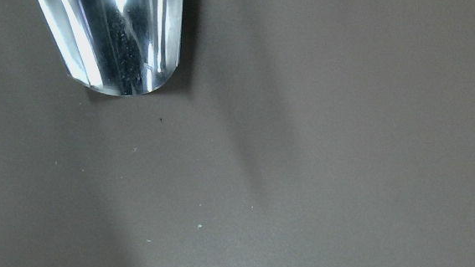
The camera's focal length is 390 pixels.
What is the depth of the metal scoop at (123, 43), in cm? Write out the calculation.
Physical span: about 7.6 cm
Edges: (56, 43), (180, 43)
Span in the image = 180 - 56 = 124 px
Depth = focal length * physical span / span in the image = 390 * 7.6 / 124 = 23.9 cm
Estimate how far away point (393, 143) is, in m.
0.276
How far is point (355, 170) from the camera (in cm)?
27.8
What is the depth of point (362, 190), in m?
0.280
